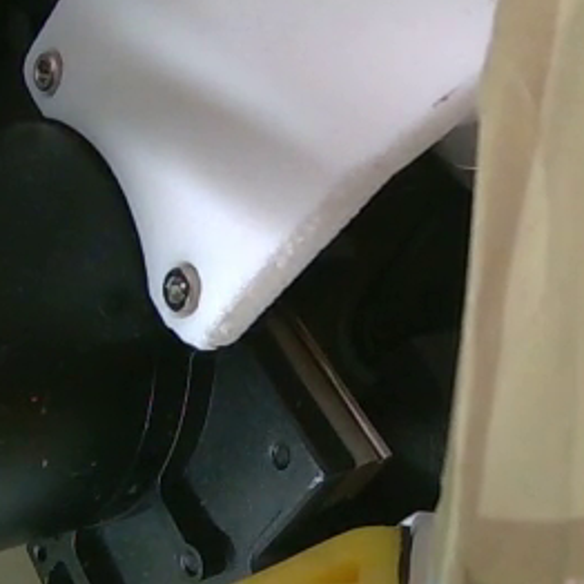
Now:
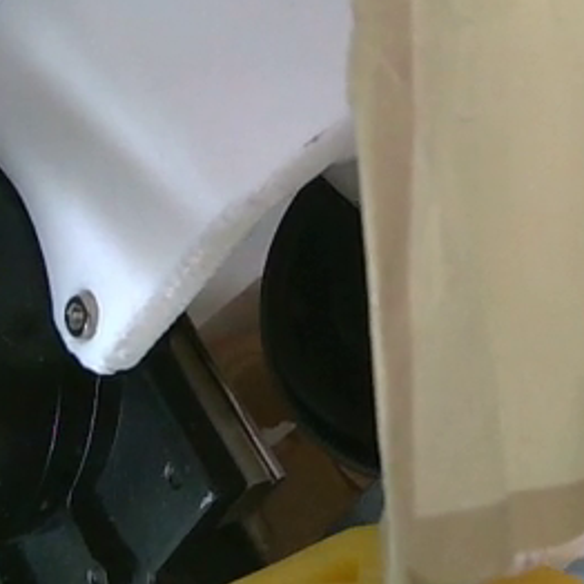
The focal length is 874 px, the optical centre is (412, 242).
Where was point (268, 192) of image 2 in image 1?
moved
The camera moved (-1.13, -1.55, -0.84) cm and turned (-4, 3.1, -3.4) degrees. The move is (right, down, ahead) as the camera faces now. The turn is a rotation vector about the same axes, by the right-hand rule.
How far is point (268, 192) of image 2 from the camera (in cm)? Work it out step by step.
Same point in image 1: it moved, so can't triangulate
Depth by eye ≈ 9.5 cm
